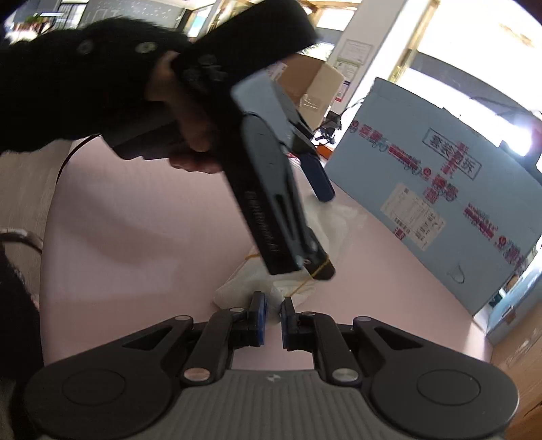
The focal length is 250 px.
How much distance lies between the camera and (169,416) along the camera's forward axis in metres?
0.04

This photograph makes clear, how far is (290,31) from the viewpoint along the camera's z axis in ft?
0.28

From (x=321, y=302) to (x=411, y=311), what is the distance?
14.8cm

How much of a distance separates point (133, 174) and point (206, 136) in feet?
0.53

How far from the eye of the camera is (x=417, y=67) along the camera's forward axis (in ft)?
8.12

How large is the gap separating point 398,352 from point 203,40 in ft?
0.51

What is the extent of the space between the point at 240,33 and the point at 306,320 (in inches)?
5.34

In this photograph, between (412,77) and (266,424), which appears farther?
(412,77)

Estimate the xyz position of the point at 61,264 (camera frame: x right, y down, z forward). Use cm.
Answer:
(-14.1, 1.6, 12.6)

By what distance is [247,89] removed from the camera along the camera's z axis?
124mm

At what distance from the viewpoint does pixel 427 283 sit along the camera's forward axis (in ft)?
1.21

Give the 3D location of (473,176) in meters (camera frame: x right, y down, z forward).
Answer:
(0.371, -0.118, 0.345)

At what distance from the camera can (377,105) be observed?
469 millimetres

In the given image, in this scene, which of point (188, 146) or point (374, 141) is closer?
point (188, 146)

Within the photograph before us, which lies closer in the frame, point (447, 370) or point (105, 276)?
point (447, 370)

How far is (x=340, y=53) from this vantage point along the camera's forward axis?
5.892ft

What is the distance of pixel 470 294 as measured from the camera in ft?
1.18

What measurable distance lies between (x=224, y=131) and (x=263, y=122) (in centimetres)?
2.7

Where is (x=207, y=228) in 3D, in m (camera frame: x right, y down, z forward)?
(-0.059, -0.011, 0.230)

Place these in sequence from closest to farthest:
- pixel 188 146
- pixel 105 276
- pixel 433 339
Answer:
1. pixel 105 276
2. pixel 188 146
3. pixel 433 339

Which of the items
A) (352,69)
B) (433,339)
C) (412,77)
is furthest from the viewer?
(412,77)

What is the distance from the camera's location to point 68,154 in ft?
0.70

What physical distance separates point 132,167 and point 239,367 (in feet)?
0.80
